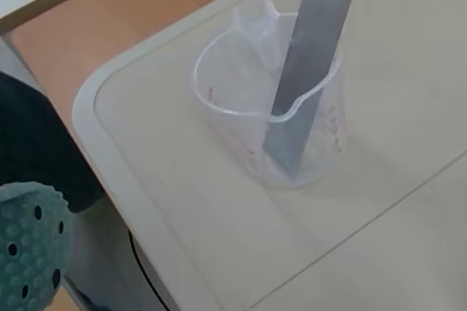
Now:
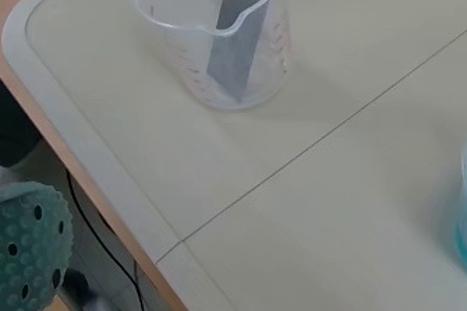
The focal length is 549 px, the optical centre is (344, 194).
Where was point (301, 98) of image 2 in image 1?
[355, 175]
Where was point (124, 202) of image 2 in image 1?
[176, 278]
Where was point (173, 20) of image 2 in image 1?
[231, 99]
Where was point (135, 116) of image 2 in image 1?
[192, 190]
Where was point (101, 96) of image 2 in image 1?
[160, 170]
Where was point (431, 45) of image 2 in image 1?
out of view
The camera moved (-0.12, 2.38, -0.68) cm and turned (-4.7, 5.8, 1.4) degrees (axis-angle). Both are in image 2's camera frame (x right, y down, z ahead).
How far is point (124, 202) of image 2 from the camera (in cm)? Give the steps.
Match in image 1: (176, 278)
Lens distortion: small
Without the rotation = (176, 278) rotated by (4.7, -5.8, -1.4) degrees = (117, 239)
Shift in y = 239 - 202 = 37 px
Pixels from centre = 239 - 194 = 45 px
Depth = (focal length × move down - pixels from centre × move ahead) / shift = (549 × 2.38 - 45 × (-0.68)) / 37 = (1306.62 - (-30.6)) / 37 = 1337.22 / 37 = 36.1 cm
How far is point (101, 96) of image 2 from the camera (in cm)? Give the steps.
Match in image 1: (160, 170)
Lens distortion: small
Without the rotation = (160, 170) rotated by (4.7, -5.8, -1.4) degrees = (93, 128)
Shift in y = 128 - 96 = 32 px
Pixels from centre = 128 - 194 = -66 px
Depth = (focal length × move down - pixels from centre × move ahead) / shift = (549 × 2.38 - (-66) × (-0.68)) / 32 = (1306.62 - 44.88) / 32 = 1261.74 / 32 = 39.4 cm
